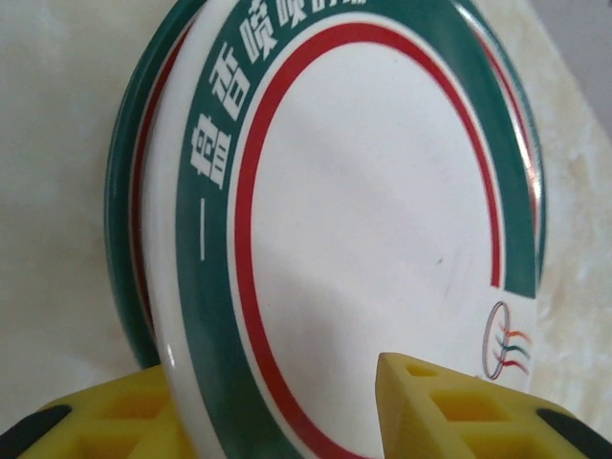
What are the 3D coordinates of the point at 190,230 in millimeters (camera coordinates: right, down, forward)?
(-17, 0, 59)

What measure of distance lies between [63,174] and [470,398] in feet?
0.39

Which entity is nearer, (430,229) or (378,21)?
(378,21)

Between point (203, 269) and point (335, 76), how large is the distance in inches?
2.81

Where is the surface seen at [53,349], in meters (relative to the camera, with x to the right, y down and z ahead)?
(-0.072, 0.034, 0.108)

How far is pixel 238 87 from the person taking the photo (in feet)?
0.23

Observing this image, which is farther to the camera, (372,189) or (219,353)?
(372,189)

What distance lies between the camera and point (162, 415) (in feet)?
0.20

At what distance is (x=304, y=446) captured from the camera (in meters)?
0.09

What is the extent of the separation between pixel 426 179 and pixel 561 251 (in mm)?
201

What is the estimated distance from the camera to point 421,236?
140 millimetres

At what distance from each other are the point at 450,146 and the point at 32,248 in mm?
146

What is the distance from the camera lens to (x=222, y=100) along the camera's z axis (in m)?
0.07

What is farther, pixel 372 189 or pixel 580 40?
pixel 580 40

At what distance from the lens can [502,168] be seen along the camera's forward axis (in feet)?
0.54

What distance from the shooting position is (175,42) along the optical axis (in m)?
0.09

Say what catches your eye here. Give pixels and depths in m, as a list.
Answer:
- top plate (373, 191): 0.126 m

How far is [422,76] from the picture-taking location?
0.13 m
